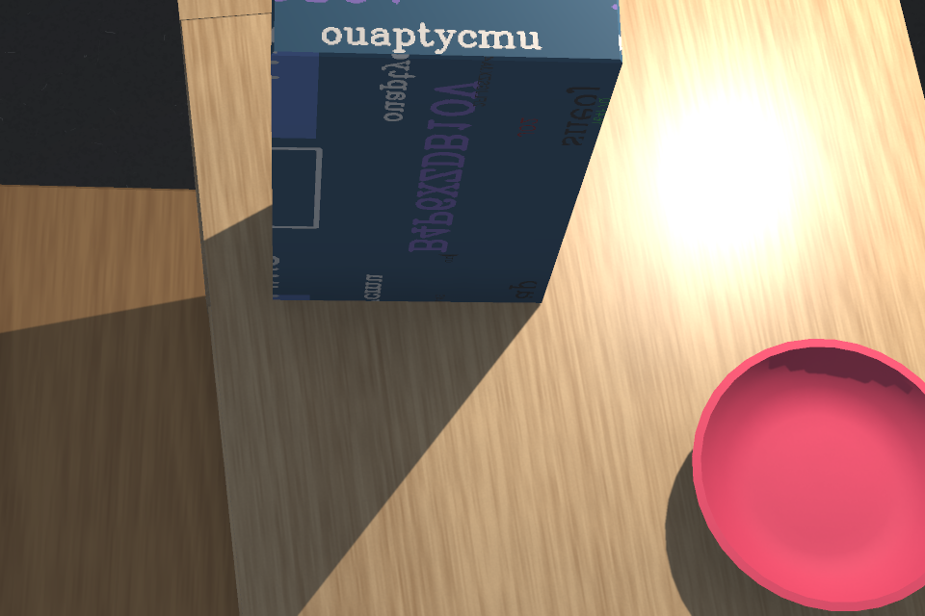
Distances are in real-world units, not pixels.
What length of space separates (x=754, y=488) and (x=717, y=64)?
16.5cm

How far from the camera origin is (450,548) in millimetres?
649

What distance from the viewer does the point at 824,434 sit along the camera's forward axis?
671 mm

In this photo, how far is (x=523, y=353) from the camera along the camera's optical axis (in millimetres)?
677

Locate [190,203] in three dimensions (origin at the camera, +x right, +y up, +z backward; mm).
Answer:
(-141, 54, -1008)

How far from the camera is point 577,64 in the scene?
0.522 meters

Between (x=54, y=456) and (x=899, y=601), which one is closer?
(x=899, y=601)

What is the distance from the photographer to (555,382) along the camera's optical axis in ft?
2.212

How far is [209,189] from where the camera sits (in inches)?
27.15

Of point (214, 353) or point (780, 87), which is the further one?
point (214, 353)

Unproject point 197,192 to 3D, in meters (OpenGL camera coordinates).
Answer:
(-0.116, 0.050, -0.852)

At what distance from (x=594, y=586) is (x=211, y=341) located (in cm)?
37.1

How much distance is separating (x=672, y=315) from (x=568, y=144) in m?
0.136

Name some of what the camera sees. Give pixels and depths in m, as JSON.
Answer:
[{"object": "bowl", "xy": [818, 474], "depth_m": 0.666}]

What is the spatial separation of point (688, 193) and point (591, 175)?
36 millimetres

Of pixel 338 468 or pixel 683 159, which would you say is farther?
pixel 683 159

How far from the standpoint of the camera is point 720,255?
2.288 ft

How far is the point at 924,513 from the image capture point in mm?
659
